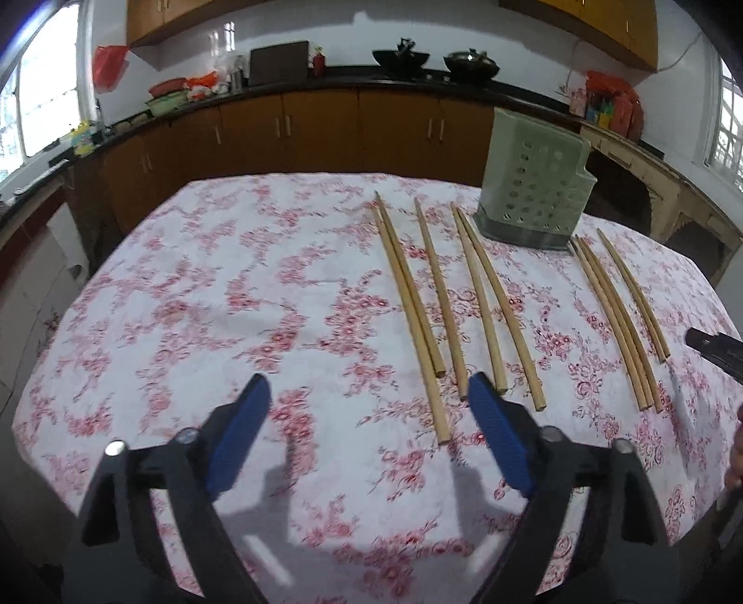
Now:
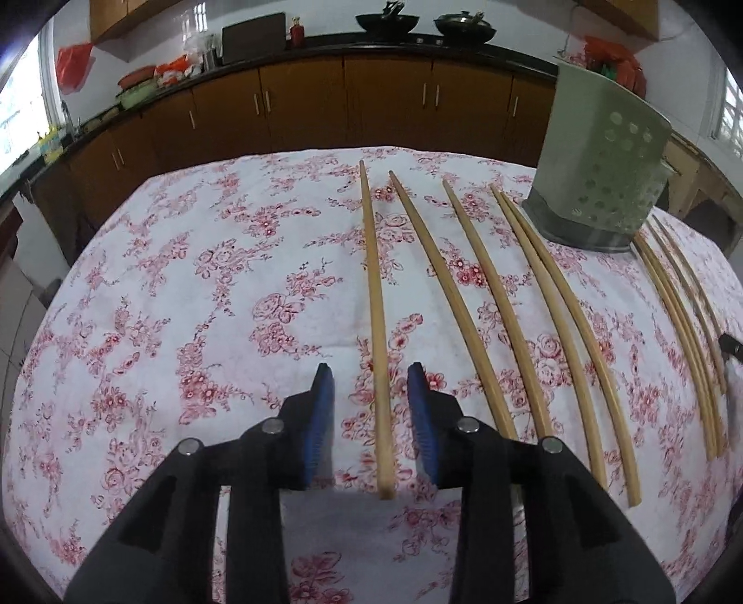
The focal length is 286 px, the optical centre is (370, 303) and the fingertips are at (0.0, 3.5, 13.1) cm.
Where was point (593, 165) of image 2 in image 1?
[514, 180]
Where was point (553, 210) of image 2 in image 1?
[489, 216]
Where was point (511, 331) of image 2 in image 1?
[438, 283]
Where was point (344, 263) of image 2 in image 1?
[337, 243]
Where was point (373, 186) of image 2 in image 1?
[364, 200]
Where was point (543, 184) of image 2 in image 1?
[485, 198]
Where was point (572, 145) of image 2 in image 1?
[499, 167]
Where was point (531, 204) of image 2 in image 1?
[478, 214]
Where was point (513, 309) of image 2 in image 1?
[443, 272]
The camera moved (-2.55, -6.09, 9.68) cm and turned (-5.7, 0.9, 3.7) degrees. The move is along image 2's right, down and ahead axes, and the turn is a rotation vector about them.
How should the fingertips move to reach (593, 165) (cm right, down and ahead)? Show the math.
Match in image 1: (514, 180)
Lens distortion: too large to triangulate
Depth ≈ 14.0 cm
Right of the camera ≈ 16.0 cm
Down from the camera ≈ -9.9 cm
Offset = (right, down, depth) - fingertips = (16.0, -9.9, 14.0) - (0.0, 3.5, 13.1) = (16.0, -13.4, 0.9) cm
Between the fingers? no
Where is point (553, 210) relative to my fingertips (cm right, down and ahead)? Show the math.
Match in image 1: (489, 216)
Lens distortion: too large to triangulate
Depth ≈ 18.8 cm
Right of the camera ≈ 14.9 cm
Down from the camera ≈ -7.5 cm
Offset = (right, down, depth) - fingertips = (14.9, -7.5, 18.8) - (0.0, 3.5, 13.1) = (14.9, -11.0, 5.7) cm
Between the fingers? no
